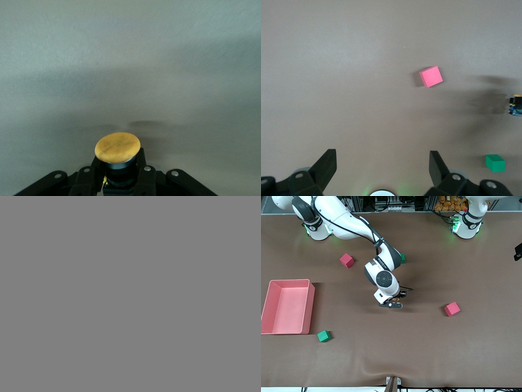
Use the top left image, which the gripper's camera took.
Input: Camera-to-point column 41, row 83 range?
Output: 18.0 cm
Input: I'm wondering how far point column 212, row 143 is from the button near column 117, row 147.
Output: 10.8 cm
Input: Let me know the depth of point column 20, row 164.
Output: 21.6 cm
